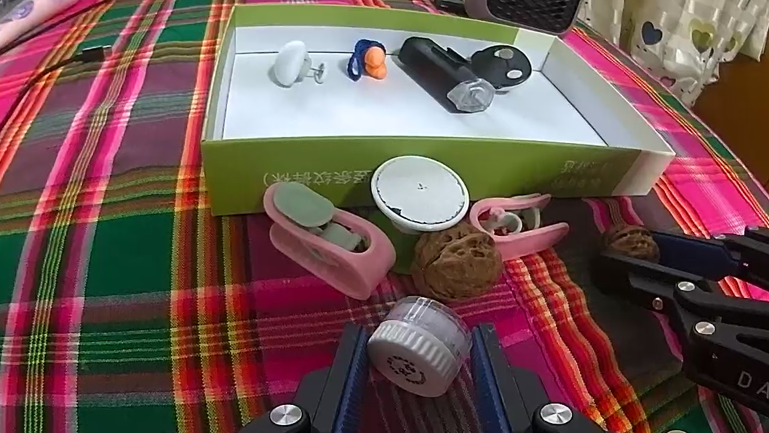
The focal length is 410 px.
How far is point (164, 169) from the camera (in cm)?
15.7
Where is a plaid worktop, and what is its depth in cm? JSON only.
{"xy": [85, 278], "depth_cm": 11.6}
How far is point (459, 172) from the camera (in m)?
0.165
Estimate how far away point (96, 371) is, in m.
0.098
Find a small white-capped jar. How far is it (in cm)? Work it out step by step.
Location: (419, 355)
Edge pixels: (383, 320), (459, 371)
Apparent size = √((459 − 383)² + (371 − 320)²) = 92 px
Physical size ≈ 2.6 cm
Depth = focal length × physical size / apparent size = 410 × 2.6 / 92 = 11.6 cm
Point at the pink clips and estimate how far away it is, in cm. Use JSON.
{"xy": [329, 242], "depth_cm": 13.1}
